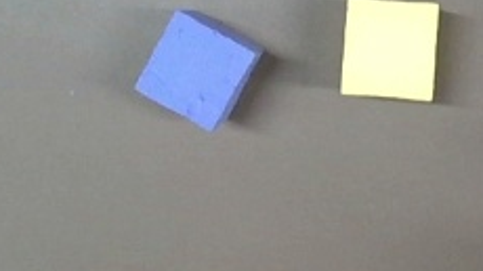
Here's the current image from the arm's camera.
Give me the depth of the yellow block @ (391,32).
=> about 52.9 cm
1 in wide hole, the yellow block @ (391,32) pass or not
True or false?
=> false
